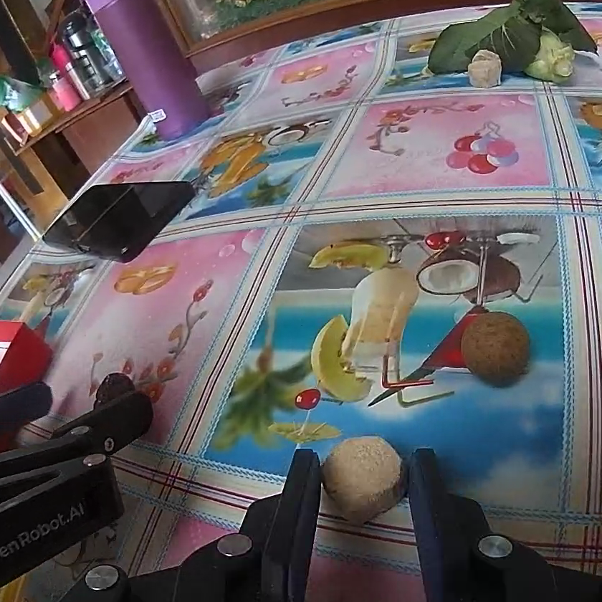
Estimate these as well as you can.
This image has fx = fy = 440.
[request] With y measured upward from the image's bottom edge, is the y of the brown ball-shaped fruit at pixel 496,337 less than the y of the round tan fruit at pixel 363,476?
[reply] No.
[request] Which side of the round tan fruit at pixel 363,476 is the midpoint between the brown ball-shaped fruit at pixel 496,337 and the round tan fruit at pixel 363,476, left or right?
[reply] Right.
[request] Does a push to the left in the image carry the brown ball-shaped fruit at pixel 496,337 away from or toward the round tan fruit at pixel 363,476?
[reply] Toward.
